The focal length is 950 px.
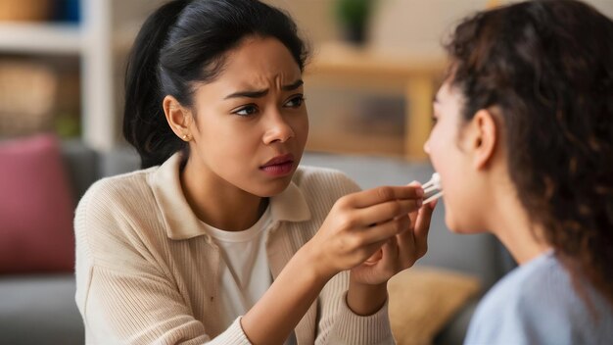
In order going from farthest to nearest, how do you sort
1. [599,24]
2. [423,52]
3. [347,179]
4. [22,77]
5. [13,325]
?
1. [423,52]
2. [22,77]
3. [13,325]
4. [347,179]
5. [599,24]

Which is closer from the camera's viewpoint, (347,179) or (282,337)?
(282,337)

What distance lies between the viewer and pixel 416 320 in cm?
269

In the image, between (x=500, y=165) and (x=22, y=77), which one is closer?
(x=500, y=165)

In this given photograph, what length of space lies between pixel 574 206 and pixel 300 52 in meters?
0.72

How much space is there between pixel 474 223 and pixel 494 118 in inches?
6.4

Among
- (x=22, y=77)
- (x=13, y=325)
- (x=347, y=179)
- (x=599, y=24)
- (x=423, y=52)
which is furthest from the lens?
(x=423, y=52)

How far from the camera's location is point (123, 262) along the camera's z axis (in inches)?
63.1

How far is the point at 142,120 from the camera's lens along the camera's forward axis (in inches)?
70.0

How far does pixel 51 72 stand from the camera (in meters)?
4.17

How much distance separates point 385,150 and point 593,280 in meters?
3.96

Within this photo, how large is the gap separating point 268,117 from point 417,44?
3766 millimetres

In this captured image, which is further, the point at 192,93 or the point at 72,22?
the point at 72,22

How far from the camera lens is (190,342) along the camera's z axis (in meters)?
1.53

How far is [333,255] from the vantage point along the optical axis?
137 centimetres

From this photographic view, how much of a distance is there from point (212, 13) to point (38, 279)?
1795 millimetres

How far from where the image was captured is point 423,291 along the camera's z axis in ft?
9.19

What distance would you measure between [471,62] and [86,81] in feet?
10.4

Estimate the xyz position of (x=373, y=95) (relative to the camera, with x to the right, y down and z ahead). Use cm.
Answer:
(38, -44, 544)

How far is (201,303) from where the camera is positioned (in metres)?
1.67

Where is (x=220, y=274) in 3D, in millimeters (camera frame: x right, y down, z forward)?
(-153, 182, 1698)

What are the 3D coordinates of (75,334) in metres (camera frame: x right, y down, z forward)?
(-0.70, 0.50, 2.92)

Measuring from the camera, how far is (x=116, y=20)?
4113mm
